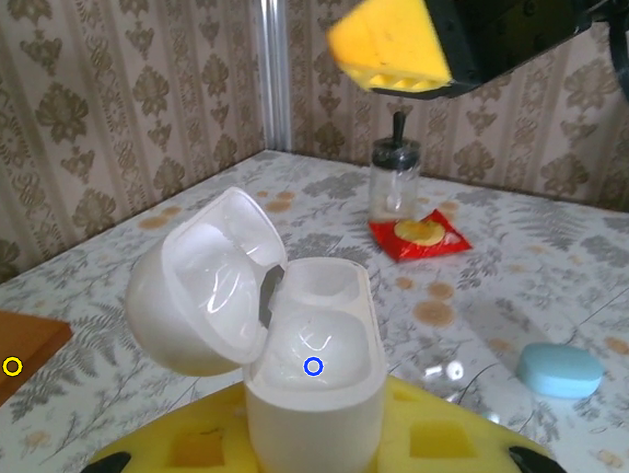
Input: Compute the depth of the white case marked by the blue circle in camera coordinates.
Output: 0.06 metres.
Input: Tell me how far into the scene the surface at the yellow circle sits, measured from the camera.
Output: 0.35 metres.
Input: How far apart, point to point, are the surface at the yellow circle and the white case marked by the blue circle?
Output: 0.39 metres.
